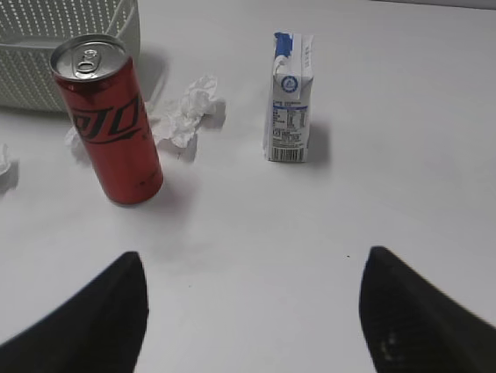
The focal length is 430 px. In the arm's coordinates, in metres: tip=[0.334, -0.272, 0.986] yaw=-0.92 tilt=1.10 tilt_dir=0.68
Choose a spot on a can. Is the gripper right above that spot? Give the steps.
Can: pixel (92, 66)
Spot straight below the gripper: below the picture
Error right in the picture ≈ -0.112 m
Error up in the picture ≈ 0.198 m
Picture right, in the arm's axes = (cos(yaw), sin(yaw)) = (cos(-0.92), sin(-0.92)) = (0.606, -0.796)
Picture up, in the arm's axes = (-sin(yaw), cos(yaw)) = (0.796, 0.606)
Move = error right · picture right + error up · picture up = -0.112 · (0.606, -0.796) + 0.198 · (0.796, 0.606) = (0.090, 0.209) m
Goal = tip + move = (0.334, -0.272) + (0.090, 0.209) = (0.424, -0.063) m
Length of the move = √(0.090² + 0.209²) = 0.228 m
Lined up (within 0.02 m)? 0.228 ≥ 0.02, so no
